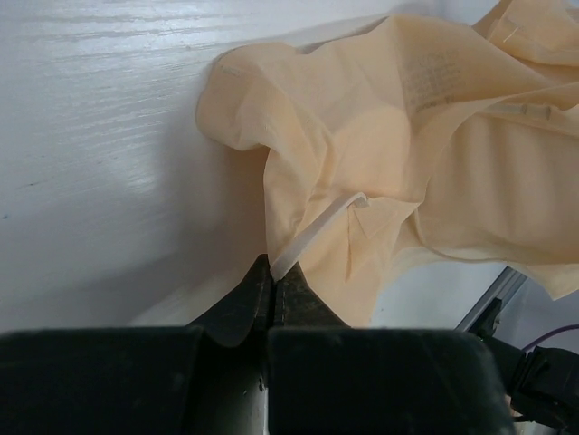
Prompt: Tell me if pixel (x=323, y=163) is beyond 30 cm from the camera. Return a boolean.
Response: false

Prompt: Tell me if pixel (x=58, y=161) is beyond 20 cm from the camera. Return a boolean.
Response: false

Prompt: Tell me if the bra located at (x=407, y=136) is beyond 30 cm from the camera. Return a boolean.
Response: false

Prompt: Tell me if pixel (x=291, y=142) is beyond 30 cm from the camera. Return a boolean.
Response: false

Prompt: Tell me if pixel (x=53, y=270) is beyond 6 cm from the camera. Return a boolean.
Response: true

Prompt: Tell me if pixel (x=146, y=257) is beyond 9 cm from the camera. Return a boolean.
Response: true

